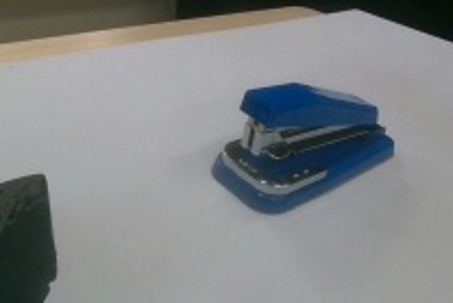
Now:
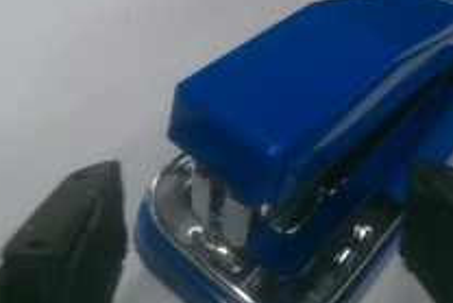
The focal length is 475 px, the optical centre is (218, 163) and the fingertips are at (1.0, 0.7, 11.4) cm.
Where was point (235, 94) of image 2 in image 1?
[265, 95]
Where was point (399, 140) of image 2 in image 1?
[333, 150]
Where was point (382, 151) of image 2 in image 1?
[323, 150]
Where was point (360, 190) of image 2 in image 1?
[310, 160]
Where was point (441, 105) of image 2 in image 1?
[356, 146]
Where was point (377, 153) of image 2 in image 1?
[321, 149]
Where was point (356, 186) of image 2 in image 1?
[309, 157]
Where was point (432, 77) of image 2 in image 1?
[347, 126]
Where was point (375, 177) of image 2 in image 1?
[319, 161]
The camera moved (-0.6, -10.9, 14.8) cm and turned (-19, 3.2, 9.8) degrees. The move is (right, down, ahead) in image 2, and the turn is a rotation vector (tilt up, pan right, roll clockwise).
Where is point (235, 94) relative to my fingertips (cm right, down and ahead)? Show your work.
Match in image 1: (265, 95)
Lens distortion: small
Without the rotation = (265, 95) rotated by (19, -3.2, -9.8) degrees = (214, -85)
Shift in y = -85 - 94 = -179 px
Pixels from centre = -85 - 163 = -248 px
Depth = (focal length × move down - pixels from centre × move ahead) / shift = (475 × (-10.9) - (-248) × 14.8) / (-179) = (-5177.5 - (-3670.4)) / (-179) = -1507.1 / (-179) = 8.4 cm
Right of the camera = (x - centre x) × depth / focal length = (235 - 218) × 8.4 / 475 = 0.3 cm
Down from the camera = (y - centre y) × depth / focal length = (94 - 163) × 8.4 / 475 = -1.2 cm
From the fingertips = (right, down, depth) - fingertips = (0.3, -1.2, 8.4) - (1.0, 0.7, 11.4) = (-0.7, -1.9, -3.0) cm
If I closed now, would that point be between the fingertips? no
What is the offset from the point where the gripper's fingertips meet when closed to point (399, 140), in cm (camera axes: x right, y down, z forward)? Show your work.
Match in image 1: (333, 150)
Lens distortion: small
Without the rotation = (333, 150) rotated by (19, -3.2, -9.8) degrees = (294, -32)
Shift in y = -32 - 140 = -172 px
Pixels from centre = -32 - 163 = -195 px
Depth = (focal length × move down - pixels from centre × move ahead) / shift = (475 × (-10.9) - (-195) × 14.8) / (-172) = (-5177.5 - (-2886)) / (-172) = -2291.5 / (-172) = 13.3 cm
Right of the camera = (x - centre x) × depth / focal length = (399 - 218) × 13.3 / 475 = 5.1 cm
Down from the camera = (y - centre y) × depth / focal length = (140 - 163) × 13.3 / 475 = -0.6 cm
From the fingertips = (right, down, depth) - fingertips = (5.1, -0.6, 13.3) - (1.0, 0.7, 11.4) = (4.1, -1.3, 1.9) cm
If I closed now, would that point be between the fingertips? no
